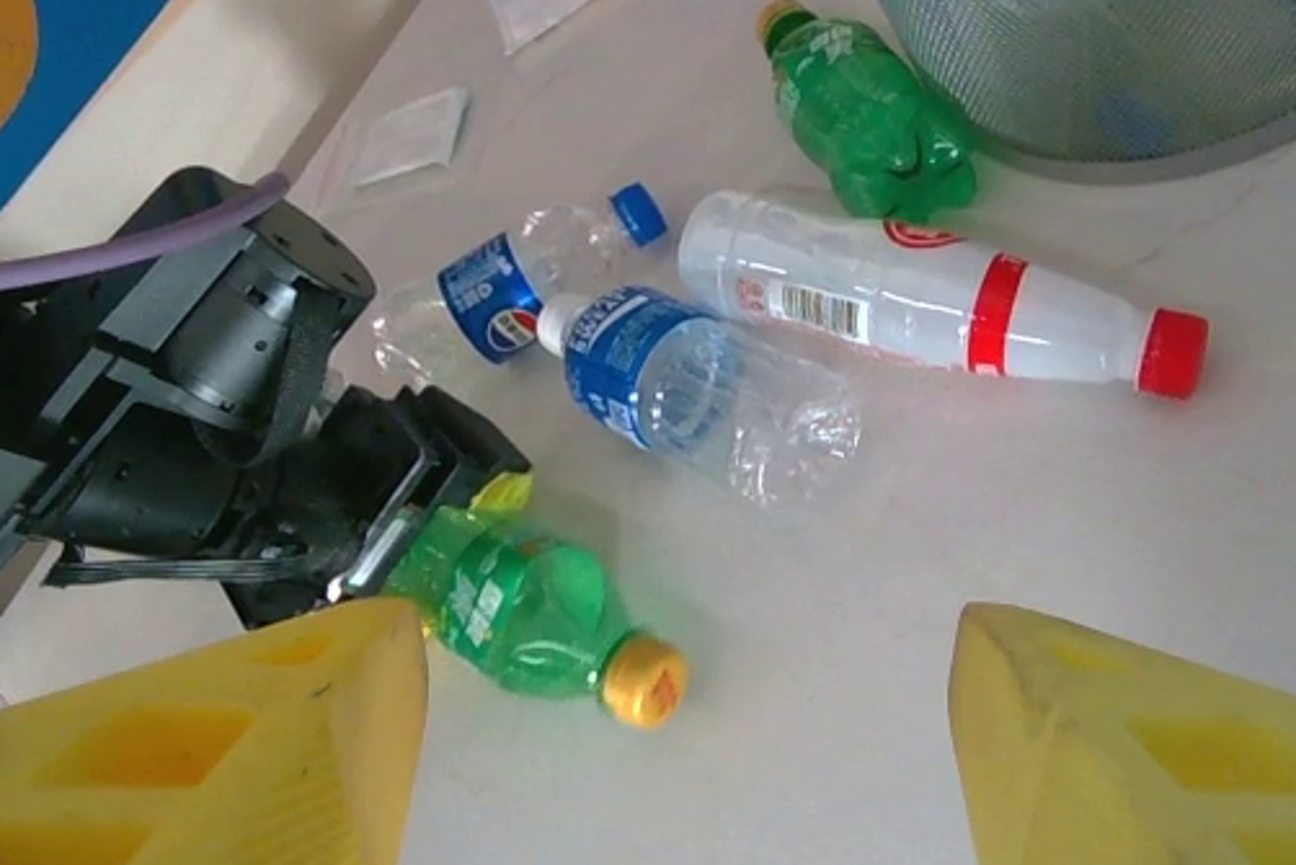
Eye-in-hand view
If both were equally far from the lens, would the green bottle located at (889, 135) block less of the view behind it than the yellow cap located at (646, 675)? -> No
After rotating the photo 90 degrees counterclockwise, is the yellow cap located at (646, 675) higher or lower than the green bottle located at (889, 135)? -> Lower
Which should you avoid if you want the larger object, the green bottle located at (889, 135) or the yellow cap located at (646, 675)? -> The yellow cap
If the image is cropped to the columns between its left edge and the yellow cap located at (646, 675)'s center, is the green bottle located at (889, 135)'s center inside the crop? -> No
If objects in the photo were listed from top to bottom, which of the green bottle located at (889, 135) or the yellow cap located at (646, 675) would come later? -> The yellow cap
